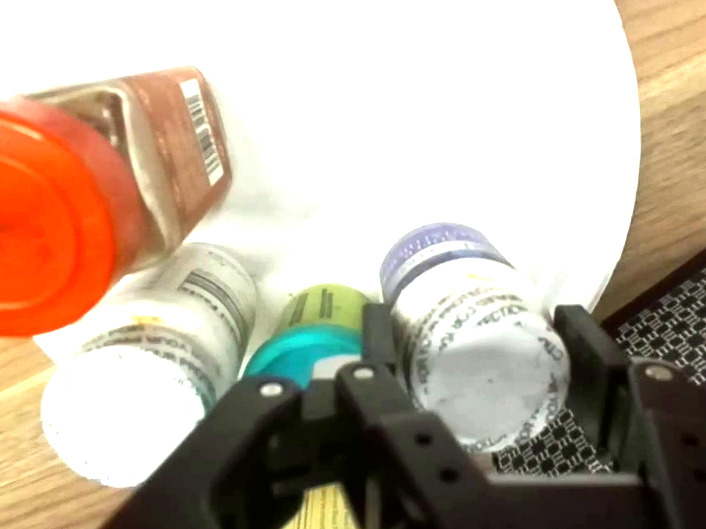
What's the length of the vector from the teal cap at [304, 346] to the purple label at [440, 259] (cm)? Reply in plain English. Looks like 4.5 centimeters.
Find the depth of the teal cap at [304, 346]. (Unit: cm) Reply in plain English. 16.8 centimeters or so.
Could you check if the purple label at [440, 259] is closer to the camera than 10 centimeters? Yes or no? No.
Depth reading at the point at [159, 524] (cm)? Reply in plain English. The depth is 8.5 centimeters.
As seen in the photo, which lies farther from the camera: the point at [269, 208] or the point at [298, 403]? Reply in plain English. The point at [269, 208], I'd say.
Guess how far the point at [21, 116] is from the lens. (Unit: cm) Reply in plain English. I'd estimate 10.5 centimeters.
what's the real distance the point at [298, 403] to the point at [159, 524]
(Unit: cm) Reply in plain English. Just about 3.9 centimeters.
